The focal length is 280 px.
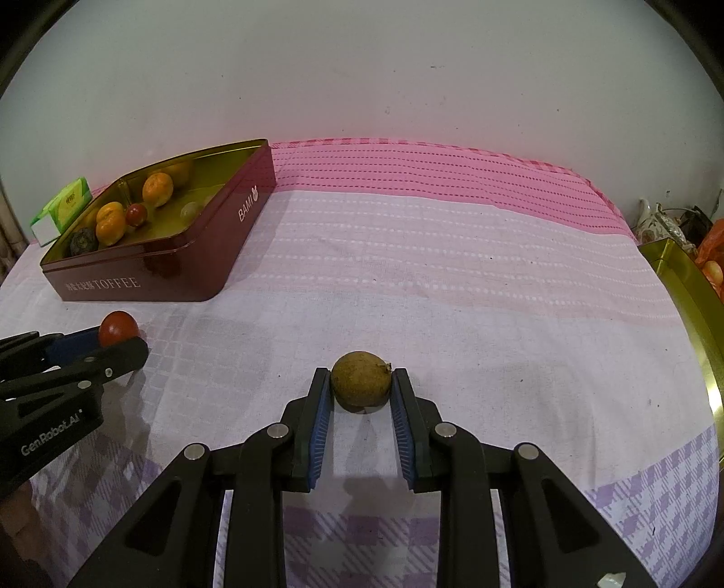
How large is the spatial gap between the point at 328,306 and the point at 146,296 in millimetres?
137

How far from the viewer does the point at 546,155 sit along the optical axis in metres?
0.316

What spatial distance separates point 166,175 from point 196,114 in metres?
0.164

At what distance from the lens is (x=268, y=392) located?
12.5 centimetres

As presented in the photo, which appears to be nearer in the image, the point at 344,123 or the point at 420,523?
the point at 420,523

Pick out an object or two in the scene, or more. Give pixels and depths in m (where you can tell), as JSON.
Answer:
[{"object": "brown round fruit", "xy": [361, 379], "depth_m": 0.110}, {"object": "red fruit", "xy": [119, 328]}]

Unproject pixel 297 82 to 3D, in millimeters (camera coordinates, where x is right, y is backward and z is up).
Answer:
(-88, -283, 306)

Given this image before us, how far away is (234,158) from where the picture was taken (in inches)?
9.74

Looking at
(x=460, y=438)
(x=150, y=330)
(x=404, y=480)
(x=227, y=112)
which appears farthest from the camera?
(x=227, y=112)

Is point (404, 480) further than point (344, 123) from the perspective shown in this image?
No

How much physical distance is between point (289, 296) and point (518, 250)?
0.177m

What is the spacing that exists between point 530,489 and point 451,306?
0.395ft

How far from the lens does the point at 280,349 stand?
14.1cm

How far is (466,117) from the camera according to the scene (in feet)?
0.993

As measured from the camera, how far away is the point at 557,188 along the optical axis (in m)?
0.277

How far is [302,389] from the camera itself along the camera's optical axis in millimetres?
127

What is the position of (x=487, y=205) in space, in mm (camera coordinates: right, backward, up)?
(122, -240, 100)

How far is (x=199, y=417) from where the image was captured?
114mm
